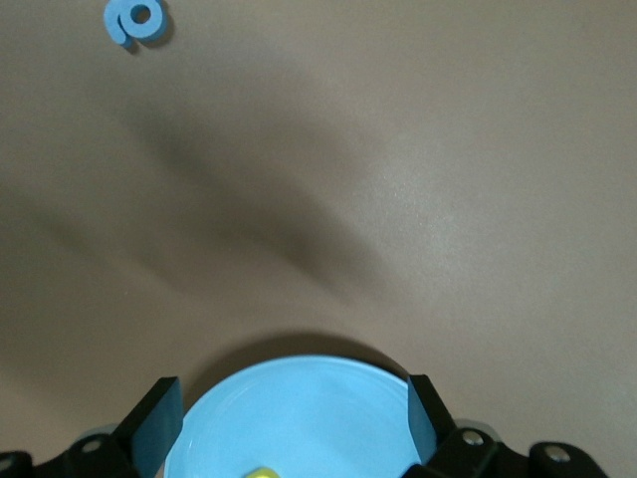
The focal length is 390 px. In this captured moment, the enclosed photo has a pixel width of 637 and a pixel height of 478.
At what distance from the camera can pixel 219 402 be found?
0.814 feet

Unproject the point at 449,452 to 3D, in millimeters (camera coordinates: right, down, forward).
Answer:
(33, 55, 98)

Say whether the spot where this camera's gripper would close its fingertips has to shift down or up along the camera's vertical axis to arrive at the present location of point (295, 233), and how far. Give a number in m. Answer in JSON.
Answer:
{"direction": "up", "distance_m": 0.064}

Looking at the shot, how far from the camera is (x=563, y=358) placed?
256mm

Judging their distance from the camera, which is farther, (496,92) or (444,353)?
(444,353)

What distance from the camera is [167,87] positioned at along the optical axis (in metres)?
0.226

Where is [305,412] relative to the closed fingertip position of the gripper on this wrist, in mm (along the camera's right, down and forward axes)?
(0, 56, 94)

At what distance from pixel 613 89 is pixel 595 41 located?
0.029 metres

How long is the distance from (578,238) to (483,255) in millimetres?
61

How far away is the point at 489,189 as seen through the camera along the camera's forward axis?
23.5cm

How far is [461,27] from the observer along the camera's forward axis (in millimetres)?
218

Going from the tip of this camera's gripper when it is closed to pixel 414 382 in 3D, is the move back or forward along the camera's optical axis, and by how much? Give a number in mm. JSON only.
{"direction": "back", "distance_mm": 25}

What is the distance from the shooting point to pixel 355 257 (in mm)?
244

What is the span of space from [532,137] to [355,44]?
0.119 metres

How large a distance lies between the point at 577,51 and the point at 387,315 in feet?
0.628

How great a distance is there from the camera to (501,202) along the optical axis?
0.237 meters

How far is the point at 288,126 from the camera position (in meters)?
0.229

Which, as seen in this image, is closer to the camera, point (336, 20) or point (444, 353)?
point (336, 20)

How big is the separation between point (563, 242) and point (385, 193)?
0.386ft

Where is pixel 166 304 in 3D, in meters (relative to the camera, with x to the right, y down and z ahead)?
(-0.101, 0.042, 0.251)

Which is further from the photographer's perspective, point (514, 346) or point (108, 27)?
point (514, 346)

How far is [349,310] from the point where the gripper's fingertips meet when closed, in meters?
0.093

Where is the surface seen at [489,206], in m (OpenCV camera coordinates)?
(0.104, -0.021, 0.237)

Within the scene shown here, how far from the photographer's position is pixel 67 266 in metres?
0.247

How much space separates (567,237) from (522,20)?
13.2cm
